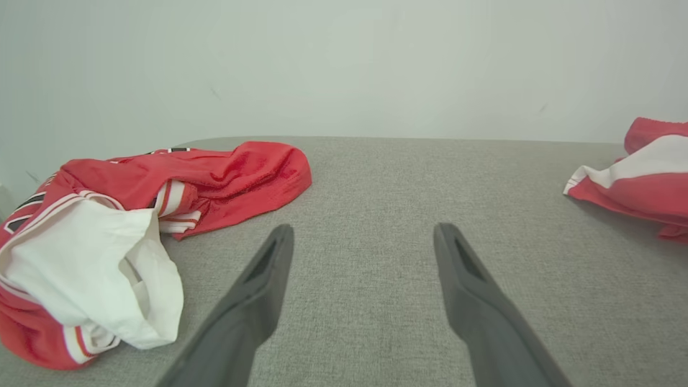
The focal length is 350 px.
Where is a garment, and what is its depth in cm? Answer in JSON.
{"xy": [73, 269], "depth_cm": 20.6}
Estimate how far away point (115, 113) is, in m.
0.659
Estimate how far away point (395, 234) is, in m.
0.285
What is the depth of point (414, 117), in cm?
63.4
